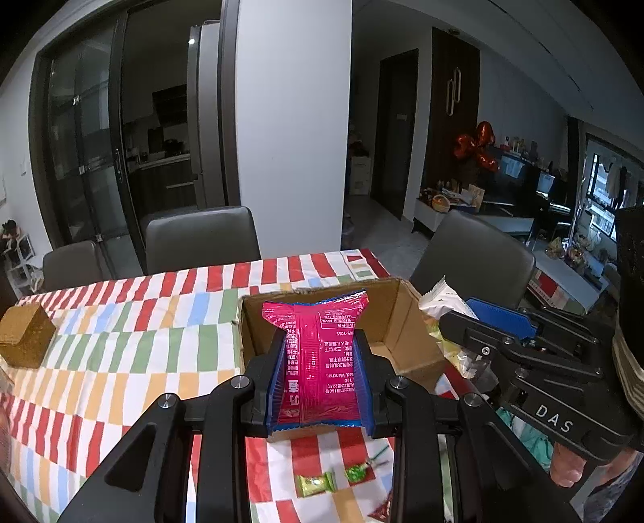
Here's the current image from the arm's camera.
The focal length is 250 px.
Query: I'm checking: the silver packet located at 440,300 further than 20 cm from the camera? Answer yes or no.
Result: no
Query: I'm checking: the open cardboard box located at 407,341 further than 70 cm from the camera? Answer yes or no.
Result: no
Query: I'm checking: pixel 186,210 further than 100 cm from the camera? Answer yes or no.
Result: yes
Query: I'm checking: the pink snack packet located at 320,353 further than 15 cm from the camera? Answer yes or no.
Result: no
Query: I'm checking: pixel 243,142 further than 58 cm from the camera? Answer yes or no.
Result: yes
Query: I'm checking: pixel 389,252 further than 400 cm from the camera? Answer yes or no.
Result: no
